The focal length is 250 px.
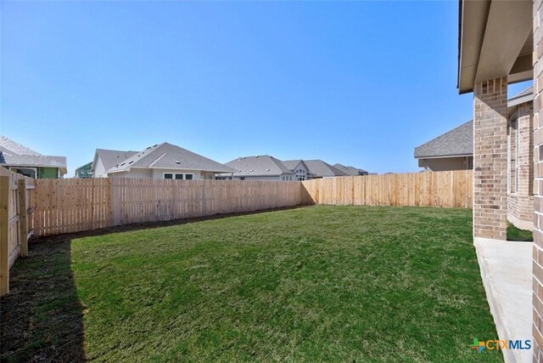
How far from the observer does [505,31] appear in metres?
3.01

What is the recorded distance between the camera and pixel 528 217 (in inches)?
234

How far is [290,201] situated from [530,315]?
43.3 feet

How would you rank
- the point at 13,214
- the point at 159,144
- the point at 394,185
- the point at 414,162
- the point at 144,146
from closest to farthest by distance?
the point at 13,214 < the point at 394,185 < the point at 414,162 < the point at 159,144 < the point at 144,146

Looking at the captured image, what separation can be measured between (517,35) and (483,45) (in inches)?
14.2

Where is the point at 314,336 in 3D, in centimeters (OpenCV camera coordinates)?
(41, 146, 235)

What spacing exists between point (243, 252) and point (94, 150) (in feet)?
94.9

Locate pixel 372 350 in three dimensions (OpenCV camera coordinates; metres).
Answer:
(0.87, 1.45, 2.13)

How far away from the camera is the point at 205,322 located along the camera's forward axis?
8.59 ft

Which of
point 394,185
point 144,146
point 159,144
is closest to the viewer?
point 394,185

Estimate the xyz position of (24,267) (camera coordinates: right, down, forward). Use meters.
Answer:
(-4.29, 1.49, 4.30)

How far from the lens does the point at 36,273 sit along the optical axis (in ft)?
13.3

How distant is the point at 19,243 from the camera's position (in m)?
4.92

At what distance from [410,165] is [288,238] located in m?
19.9

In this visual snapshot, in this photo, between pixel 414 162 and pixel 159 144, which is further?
pixel 159 144

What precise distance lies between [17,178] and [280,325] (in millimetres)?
6044

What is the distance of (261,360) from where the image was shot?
2.07m

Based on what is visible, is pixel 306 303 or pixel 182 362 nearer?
pixel 182 362

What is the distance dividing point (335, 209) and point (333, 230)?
5472mm

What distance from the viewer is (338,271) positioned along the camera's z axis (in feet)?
12.3

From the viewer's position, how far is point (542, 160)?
3.56ft

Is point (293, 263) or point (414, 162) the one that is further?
point (414, 162)

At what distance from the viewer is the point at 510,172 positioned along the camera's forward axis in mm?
7406
